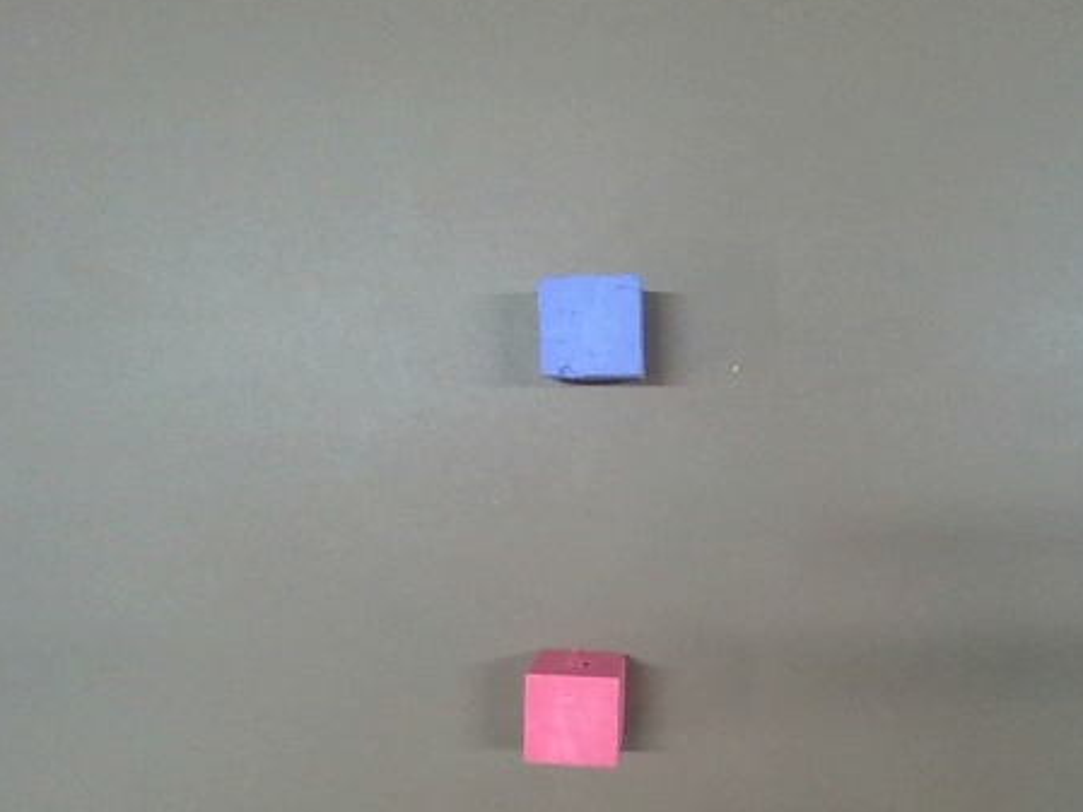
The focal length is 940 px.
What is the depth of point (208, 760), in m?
0.66
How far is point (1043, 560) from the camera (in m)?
0.63
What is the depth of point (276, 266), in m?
0.62
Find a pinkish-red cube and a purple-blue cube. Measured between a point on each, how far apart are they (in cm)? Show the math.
Pinkish-red cube: at (577, 690), depth ≈ 58.9 cm
Purple-blue cube: at (592, 312), depth ≈ 55.9 cm
Difference across the image ≈ 23.2 cm
Depth difference = 58.9 − 55.9 = 3.0 cm
Total distance = √(difference across the image² + depth difference²) = √(23.2² + 3.0²) = 23.4 cm
